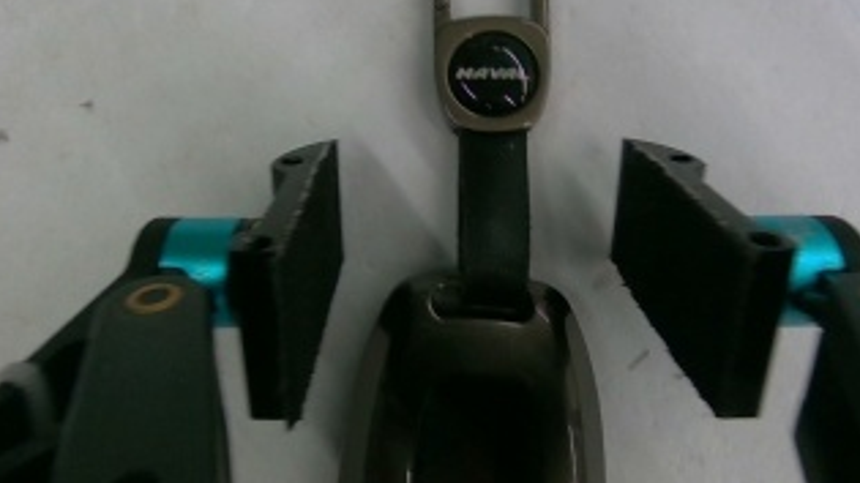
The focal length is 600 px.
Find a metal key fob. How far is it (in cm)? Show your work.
Location: (492, 47)
Edge pixels: (435, 21), (547, 21)
Size in the image = 547 − 435 = 112 px
Actual size ≈ 2.0 cm
Depth = focal length × actual size ÷ size in the image = 600 × 2.0 ÷ 112 = 10.7 cm
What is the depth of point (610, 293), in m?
0.103
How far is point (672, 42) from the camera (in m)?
0.108
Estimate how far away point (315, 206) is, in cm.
7.8
